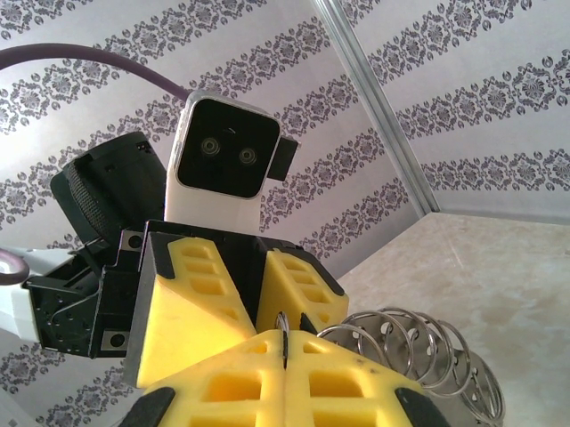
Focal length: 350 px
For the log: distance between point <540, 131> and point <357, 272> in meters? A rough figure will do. 0.40 meters
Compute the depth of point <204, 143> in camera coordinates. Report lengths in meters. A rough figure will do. 0.16 meters
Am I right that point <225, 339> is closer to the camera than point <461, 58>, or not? Yes
